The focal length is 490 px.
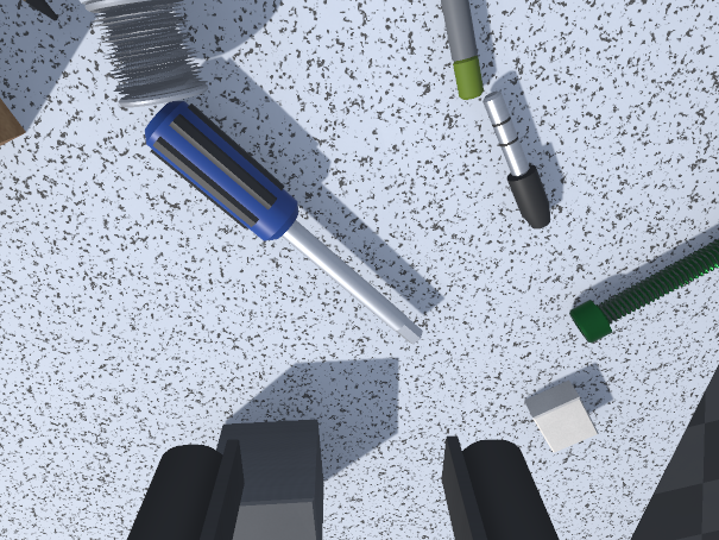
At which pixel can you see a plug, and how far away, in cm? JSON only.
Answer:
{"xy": [518, 165], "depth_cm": 17.0}

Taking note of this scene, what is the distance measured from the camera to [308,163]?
0.175 m

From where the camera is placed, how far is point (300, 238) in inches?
6.83

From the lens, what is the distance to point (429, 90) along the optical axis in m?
0.165

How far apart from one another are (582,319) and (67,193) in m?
0.200

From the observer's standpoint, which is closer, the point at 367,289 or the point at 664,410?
the point at 367,289

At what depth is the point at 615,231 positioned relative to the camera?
0.193 m

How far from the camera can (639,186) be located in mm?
184

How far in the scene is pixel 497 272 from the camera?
0.199 metres

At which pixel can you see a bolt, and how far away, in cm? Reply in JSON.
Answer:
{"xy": [654, 287], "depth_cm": 19.4}

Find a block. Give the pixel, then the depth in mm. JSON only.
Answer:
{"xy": [278, 487], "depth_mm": 198}

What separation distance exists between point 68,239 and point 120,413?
0.283ft

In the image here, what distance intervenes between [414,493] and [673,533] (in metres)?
0.158

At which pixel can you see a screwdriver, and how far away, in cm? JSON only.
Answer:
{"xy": [254, 199], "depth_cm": 16.1}

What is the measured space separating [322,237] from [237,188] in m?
0.041

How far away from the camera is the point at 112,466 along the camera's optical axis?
0.240 metres

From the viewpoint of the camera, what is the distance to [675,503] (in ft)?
0.893

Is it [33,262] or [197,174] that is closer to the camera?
[197,174]

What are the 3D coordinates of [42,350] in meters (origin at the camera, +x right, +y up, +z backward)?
(-0.133, -0.034, -0.207)

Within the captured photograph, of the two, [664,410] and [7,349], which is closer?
[7,349]

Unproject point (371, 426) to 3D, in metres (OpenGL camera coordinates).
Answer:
(0.006, -0.074, -0.235)
